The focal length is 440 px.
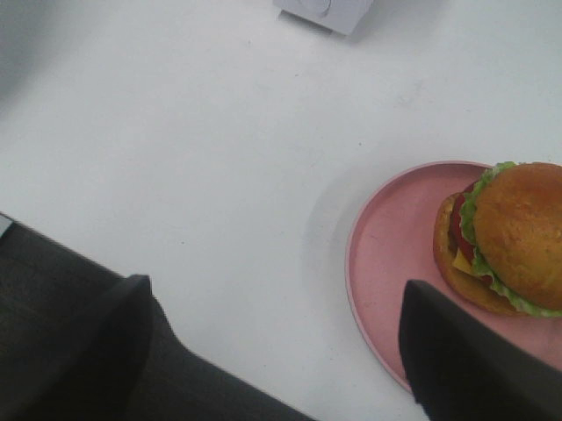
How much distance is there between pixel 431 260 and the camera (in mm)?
359

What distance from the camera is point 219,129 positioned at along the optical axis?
41.4 cm

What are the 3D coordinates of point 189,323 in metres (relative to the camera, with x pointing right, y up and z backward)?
(-0.070, -0.098, -0.334)

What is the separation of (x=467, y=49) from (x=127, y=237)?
0.399 m

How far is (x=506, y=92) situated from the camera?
45.7cm

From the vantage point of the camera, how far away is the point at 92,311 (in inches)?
3.67

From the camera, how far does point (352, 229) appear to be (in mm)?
345

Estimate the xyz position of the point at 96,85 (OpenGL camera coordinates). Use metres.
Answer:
(-0.179, 0.106, -0.428)

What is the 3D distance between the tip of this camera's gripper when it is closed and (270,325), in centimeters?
22.6

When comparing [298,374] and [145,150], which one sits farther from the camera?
[145,150]

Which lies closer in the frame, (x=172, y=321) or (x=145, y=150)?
(x=172, y=321)

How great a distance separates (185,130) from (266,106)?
81 mm

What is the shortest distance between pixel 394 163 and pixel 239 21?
0.229 meters

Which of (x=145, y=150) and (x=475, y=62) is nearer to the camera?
(x=145, y=150)

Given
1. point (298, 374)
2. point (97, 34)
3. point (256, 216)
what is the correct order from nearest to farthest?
point (298, 374)
point (256, 216)
point (97, 34)

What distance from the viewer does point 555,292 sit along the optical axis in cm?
26.9

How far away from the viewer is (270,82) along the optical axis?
17.44 inches

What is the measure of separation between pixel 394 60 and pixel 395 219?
19.1 cm

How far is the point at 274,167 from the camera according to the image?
399mm

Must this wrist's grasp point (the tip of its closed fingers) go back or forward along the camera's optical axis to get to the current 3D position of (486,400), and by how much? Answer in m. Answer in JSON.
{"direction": "back", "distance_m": 0.038}

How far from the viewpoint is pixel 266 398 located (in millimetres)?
333

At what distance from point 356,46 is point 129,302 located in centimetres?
43.2

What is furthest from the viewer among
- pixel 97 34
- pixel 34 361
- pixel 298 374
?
pixel 97 34

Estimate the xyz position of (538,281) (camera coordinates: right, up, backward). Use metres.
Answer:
(0.157, -0.053, -0.270)

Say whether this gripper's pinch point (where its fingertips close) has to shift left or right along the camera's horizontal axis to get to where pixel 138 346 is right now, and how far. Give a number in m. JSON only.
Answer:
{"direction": "left", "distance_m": 0.035}

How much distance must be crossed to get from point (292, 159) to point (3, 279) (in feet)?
3.533

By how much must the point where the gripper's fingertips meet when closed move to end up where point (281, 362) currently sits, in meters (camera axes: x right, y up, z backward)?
(0.000, -0.093, -0.204)
